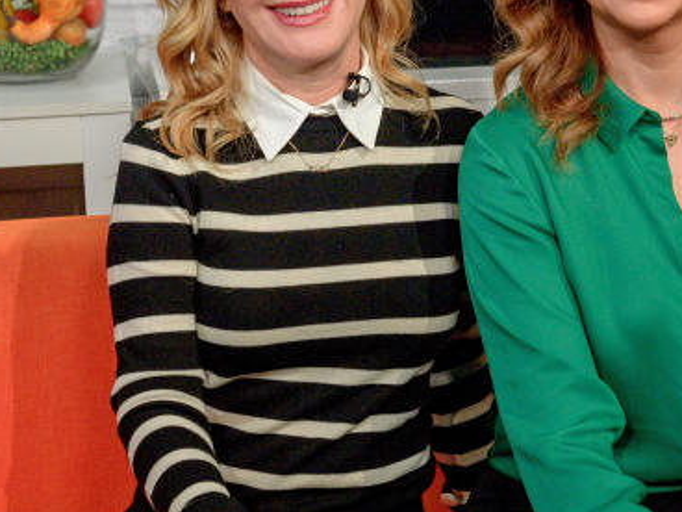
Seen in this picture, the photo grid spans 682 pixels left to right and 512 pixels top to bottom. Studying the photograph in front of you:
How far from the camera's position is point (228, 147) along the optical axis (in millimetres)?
2027

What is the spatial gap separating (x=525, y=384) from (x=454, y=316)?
209 millimetres

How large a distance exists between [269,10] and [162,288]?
319 millimetres

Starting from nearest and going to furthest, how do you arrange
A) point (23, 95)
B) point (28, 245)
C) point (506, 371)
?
point (506, 371) → point (28, 245) → point (23, 95)

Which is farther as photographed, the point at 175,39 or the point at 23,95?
the point at 23,95

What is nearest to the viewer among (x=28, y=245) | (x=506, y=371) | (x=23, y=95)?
(x=506, y=371)

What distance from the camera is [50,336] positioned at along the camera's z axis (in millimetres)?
2295

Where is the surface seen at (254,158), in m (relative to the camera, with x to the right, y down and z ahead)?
(-0.09, -0.10, 2.03)

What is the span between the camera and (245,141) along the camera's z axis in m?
2.04

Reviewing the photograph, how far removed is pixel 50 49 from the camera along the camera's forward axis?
321 centimetres

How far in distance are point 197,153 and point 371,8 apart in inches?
11.4

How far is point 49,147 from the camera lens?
10.2 ft

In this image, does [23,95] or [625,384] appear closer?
[625,384]

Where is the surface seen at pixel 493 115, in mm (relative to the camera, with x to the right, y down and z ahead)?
(163, -149, 1982)

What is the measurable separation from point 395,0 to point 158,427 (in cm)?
56

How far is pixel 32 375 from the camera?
2292 mm

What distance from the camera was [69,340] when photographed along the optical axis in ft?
7.55

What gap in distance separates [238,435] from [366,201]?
11.3 inches

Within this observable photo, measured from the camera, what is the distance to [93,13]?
3260mm

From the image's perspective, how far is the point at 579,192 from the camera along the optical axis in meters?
1.92

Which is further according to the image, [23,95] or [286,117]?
[23,95]

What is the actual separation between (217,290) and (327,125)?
0.22m

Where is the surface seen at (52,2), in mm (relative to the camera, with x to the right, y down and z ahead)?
(-483, -425, 3207)
